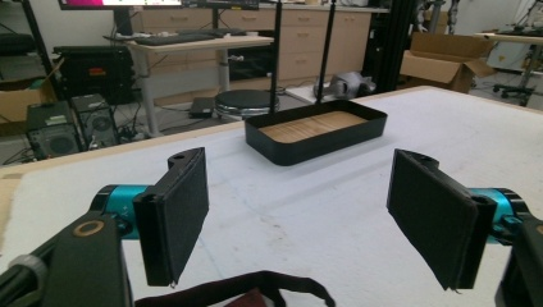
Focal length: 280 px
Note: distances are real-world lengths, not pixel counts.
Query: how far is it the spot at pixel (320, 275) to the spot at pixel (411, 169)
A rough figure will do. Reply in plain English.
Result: approx 134 mm
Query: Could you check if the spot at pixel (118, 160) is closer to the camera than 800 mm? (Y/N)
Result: Y
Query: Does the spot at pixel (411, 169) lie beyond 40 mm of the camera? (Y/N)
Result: Y
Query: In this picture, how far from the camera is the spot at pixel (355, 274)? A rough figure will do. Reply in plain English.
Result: Roughly 197 mm from the viewpoint.
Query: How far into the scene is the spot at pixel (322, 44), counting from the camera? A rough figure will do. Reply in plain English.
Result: Somewhere near 3201 mm.
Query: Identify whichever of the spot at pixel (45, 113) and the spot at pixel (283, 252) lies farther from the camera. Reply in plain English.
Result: Farther: the spot at pixel (45, 113)
